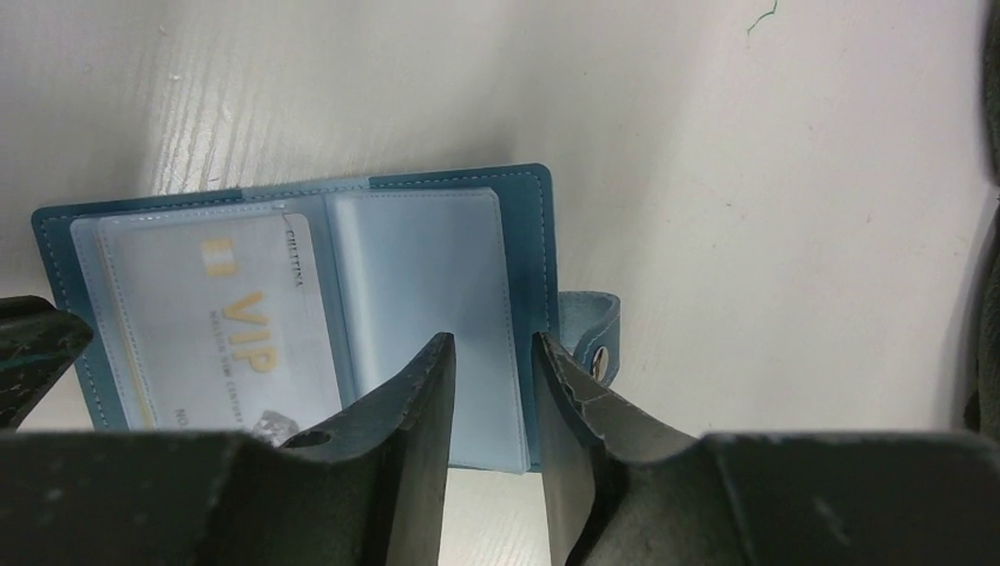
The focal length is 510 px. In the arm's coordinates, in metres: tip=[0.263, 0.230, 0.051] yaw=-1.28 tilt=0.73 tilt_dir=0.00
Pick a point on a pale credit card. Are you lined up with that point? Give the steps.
Pale credit card: at (214, 277)
Spot straight below the gripper: (482, 330)
Offset right in the image ≈ -0.080 m
Offset up in the image ≈ 0.018 m
Image right, in the arm's axes = (cos(yaw), sin(yaw)) = (cos(-1.28), sin(-1.28)) = (0.287, -0.958)
Image up, in the arm's axes = (-sin(yaw), cos(yaw)) = (0.958, 0.287)
Move = offset right × image right + offset up × image up = -0.080 × (0.287, -0.958) + 0.018 × (0.958, 0.287) = (-0.006, 0.082) m
Target = tip + move = (0.263, 0.230) + (-0.006, 0.082) = (0.257, 0.312) m
Length of the move = √((-0.006)² + 0.082²) = 0.082 m
Lined up (within 0.02 m)? 0.082 ≥ 0.02, so no
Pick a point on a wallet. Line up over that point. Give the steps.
Wallet: at (262, 295)
Spot straight below the gripper: (482, 330)
Offset right in the image ≈ -0.067 m
Offset up in the image ≈ 0.012 m
Image right, in the arm's axes = (cos(yaw), sin(yaw)) = (cos(-1.28), sin(-1.28)) = (0.287, -0.958)
Image up, in the arm's axes = (-sin(yaw), cos(yaw)) = (0.958, 0.287)
Move = offset right × image right + offset up × image up = -0.067 × (0.287, -0.958) + 0.012 × (0.958, 0.287) = (-0.008, 0.068) m
Target = tip + move = (0.263, 0.230) + (-0.008, 0.068) = (0.255, 0.298) m
Length of the move = √((-0.008)² + 0.068²) = 0.068 m
Lined up before the move (within 0.02 m)? 0.068 ≥ 0.02, so no
